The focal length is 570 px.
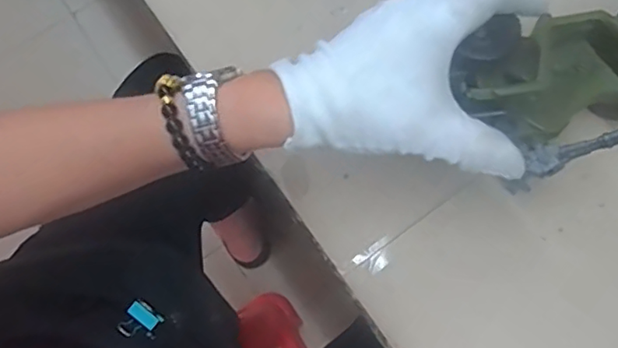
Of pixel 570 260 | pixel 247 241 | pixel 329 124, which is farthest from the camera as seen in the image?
pixel 247 241

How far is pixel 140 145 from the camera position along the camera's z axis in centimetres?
28.5

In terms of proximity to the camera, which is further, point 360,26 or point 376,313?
point 376,313

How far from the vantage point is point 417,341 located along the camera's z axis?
34.8 centimetres

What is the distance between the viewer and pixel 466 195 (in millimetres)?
364

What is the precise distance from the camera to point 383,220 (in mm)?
369

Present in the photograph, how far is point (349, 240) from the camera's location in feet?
1.199

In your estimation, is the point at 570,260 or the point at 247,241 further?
the point at 247,241

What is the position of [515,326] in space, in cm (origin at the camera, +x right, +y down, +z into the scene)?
(12.7, 9.3, 34.5)

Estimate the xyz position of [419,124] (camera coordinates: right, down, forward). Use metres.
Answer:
(0.056, -0.025, 0.281)

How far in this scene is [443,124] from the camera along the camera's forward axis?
0.283 m

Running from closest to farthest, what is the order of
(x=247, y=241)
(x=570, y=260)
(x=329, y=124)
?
(x=329, y=124) → (x=570, y=260) → (x=247, y=241)

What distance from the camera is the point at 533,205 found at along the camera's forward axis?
0.357m

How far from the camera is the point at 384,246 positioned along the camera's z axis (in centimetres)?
36.4

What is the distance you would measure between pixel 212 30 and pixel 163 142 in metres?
0.155

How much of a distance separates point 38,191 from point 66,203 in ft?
0.048

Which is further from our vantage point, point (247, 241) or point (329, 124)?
point (247, 241)

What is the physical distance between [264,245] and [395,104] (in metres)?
0.780

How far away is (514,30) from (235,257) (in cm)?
78.8

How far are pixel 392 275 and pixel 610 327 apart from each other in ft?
0.442

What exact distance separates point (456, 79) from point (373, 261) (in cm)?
12.7

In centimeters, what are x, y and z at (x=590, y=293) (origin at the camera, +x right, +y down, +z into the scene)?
(17.4, 7.4, 34.1)

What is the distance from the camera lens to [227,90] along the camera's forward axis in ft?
0.957
